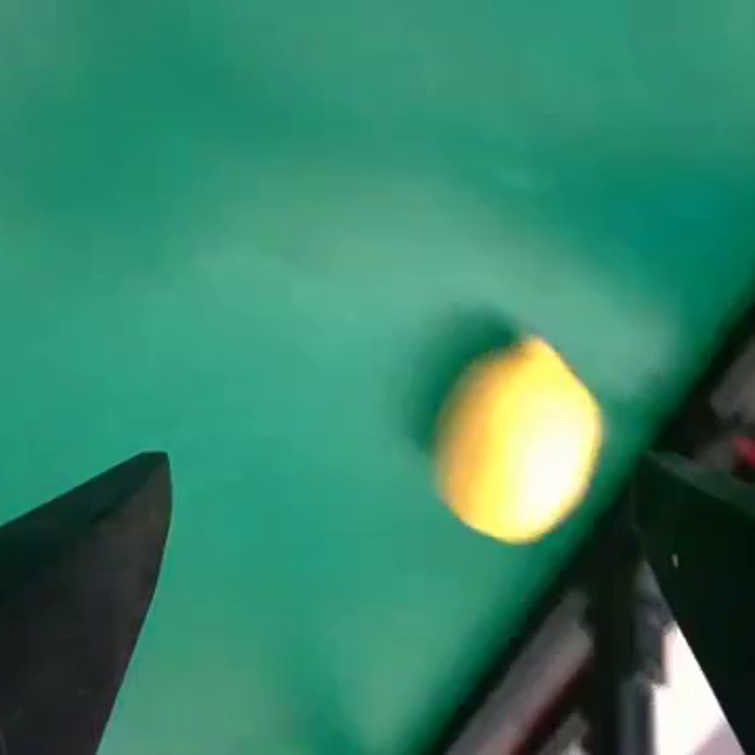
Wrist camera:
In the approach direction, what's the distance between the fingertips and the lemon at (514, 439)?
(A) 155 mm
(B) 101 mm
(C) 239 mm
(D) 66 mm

(B) 101 mm

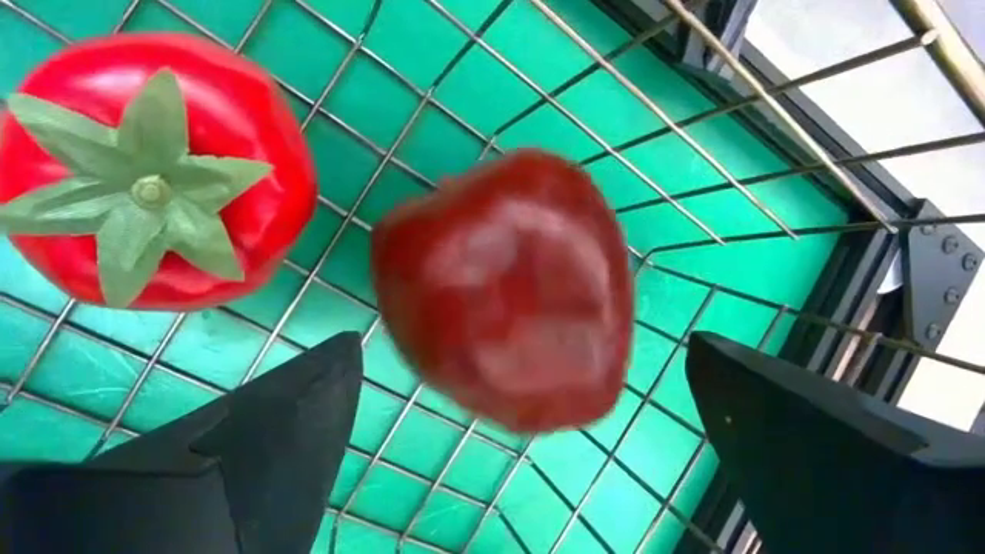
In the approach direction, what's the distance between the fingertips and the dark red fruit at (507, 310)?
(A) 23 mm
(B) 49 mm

(A) 23 mm

